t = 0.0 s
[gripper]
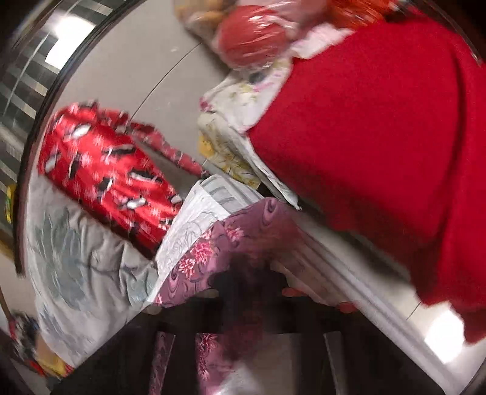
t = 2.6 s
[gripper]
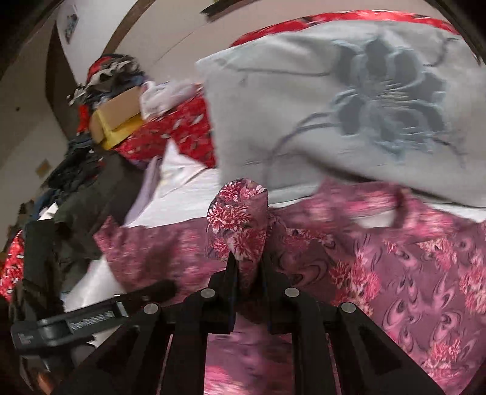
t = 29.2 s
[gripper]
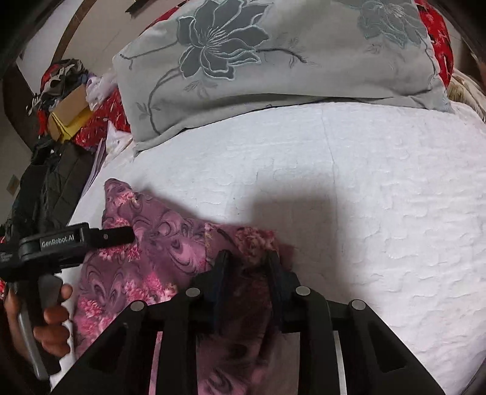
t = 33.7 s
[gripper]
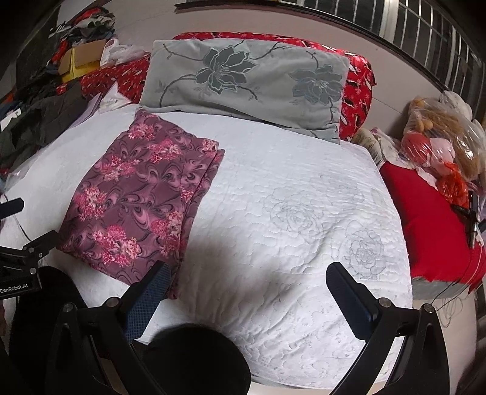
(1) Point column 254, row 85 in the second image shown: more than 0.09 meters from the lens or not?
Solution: yes
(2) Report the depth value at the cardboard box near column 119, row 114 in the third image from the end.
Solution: roughly 0.589 meters
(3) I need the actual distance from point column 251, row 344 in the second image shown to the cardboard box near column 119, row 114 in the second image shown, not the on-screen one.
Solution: roughly 0.883 meters
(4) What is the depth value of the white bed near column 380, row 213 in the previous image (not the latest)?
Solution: roughly 0.116 meters
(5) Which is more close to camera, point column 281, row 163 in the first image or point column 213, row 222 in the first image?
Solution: point column 213, row 222 in the first image
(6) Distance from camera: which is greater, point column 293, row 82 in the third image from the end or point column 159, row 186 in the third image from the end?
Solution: point column 159, row 186 in the third image from the end
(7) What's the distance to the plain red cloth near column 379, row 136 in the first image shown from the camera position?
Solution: roughly 0.109 meters
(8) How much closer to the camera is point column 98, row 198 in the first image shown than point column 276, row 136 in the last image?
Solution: 0.200 meters
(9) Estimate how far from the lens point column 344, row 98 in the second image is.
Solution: roughly 0.167 meters
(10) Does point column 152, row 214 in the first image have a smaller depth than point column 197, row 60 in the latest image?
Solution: yes
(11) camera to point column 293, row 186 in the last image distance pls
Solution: roughly 0.310 meters
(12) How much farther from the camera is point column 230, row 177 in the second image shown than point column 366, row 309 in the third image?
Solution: 0.244 meters
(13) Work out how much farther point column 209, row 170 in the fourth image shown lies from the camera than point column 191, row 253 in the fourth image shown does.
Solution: roughly 0.075 meters
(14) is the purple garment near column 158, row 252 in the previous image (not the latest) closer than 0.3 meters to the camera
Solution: yes
